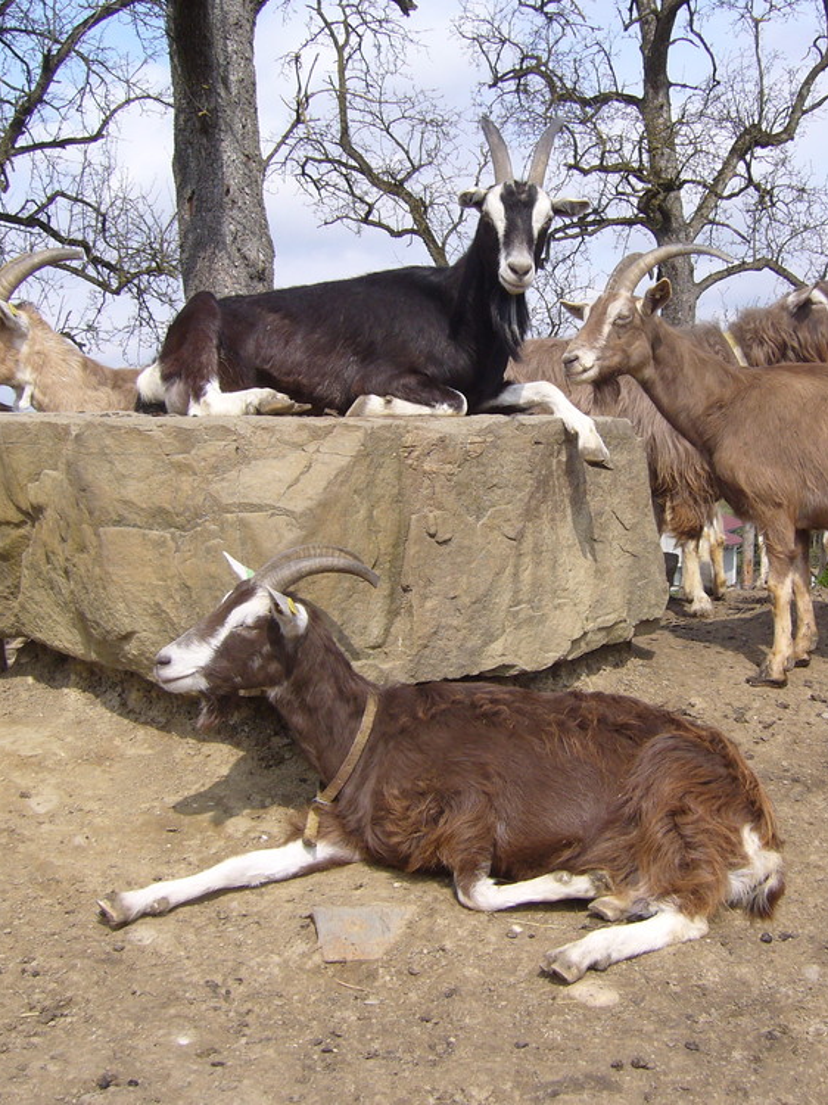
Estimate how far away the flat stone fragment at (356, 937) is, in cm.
359.0
